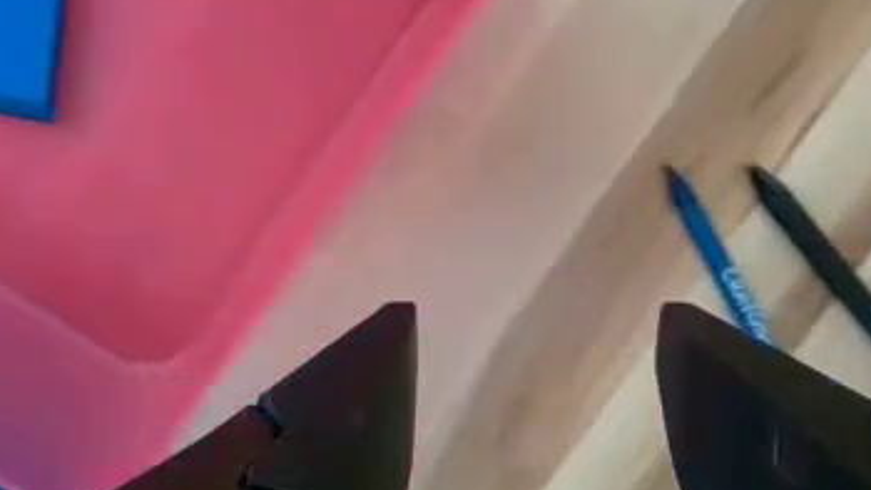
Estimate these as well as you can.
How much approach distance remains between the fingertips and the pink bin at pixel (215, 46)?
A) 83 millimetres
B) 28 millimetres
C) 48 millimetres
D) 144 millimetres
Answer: D)
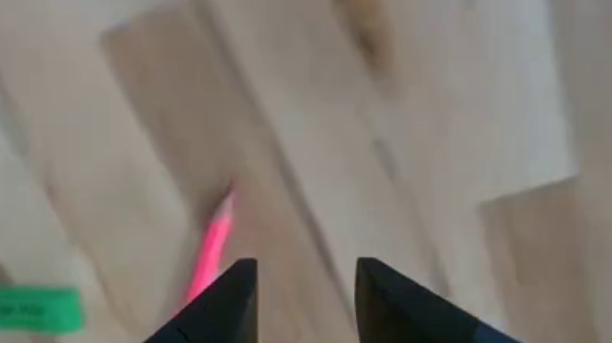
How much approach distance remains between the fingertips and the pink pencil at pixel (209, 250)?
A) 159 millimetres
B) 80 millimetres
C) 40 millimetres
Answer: B)
